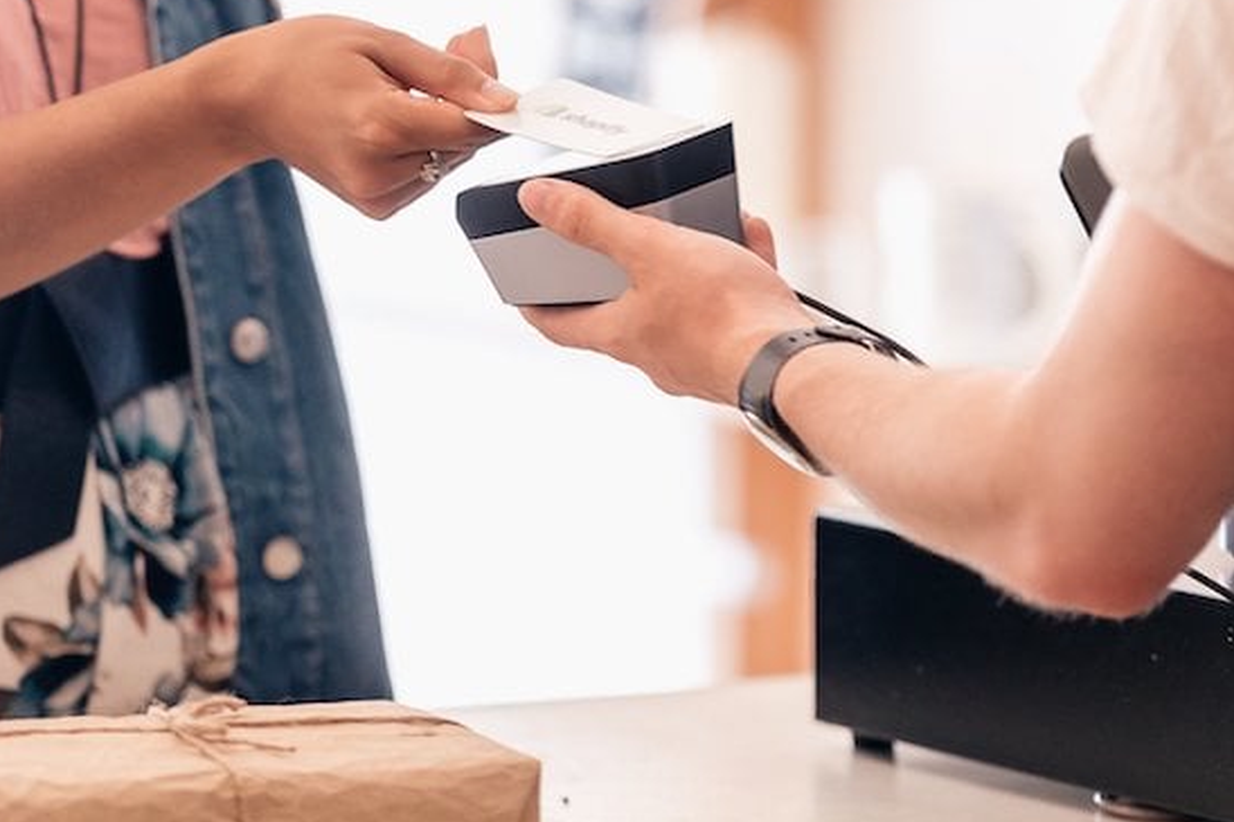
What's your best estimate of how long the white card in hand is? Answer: About 0.09 m, I think.
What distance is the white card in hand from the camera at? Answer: Roughly 1.87 m from the viewpoint.
